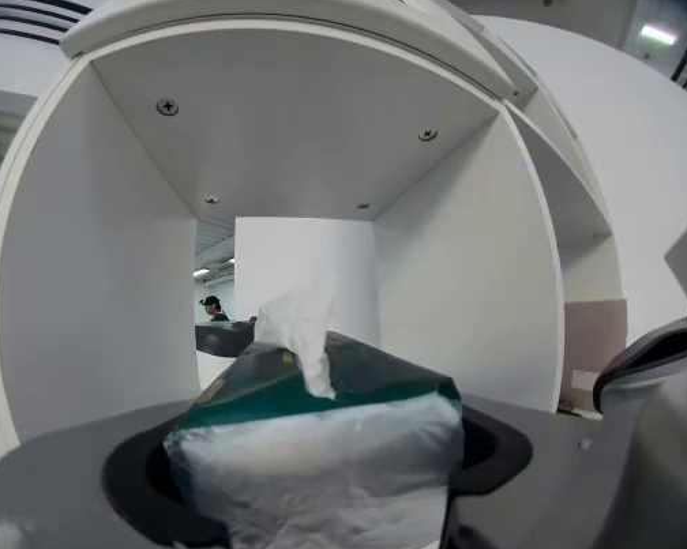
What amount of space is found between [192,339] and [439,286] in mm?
276

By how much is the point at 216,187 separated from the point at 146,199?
0.242ft

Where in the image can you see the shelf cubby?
[89,293]

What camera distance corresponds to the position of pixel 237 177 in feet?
0.577

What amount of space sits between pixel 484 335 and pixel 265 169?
0.762 feet

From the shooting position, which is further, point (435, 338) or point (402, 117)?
point (435, 338)

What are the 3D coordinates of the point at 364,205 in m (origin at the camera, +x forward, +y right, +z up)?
(0.267, 0.028, 0.091)

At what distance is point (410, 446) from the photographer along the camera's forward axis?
63mm

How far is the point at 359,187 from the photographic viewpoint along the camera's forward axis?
22.2cm

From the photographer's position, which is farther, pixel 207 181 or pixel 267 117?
pixel 207 181

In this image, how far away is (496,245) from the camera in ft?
0.441

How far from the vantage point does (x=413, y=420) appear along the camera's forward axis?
6.6 centimetres

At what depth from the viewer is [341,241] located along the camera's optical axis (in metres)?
0.977

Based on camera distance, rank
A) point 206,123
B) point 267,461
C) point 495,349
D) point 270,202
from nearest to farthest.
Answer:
point 267,461 → point 206,123 → point 495,349 → point 270,202

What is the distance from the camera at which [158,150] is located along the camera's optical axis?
0.368 feet

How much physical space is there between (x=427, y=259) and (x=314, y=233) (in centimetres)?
89.1

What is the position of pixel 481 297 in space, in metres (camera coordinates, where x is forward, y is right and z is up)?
(0.146, 0.108, -0.016)

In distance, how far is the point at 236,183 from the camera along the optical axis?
183 mm
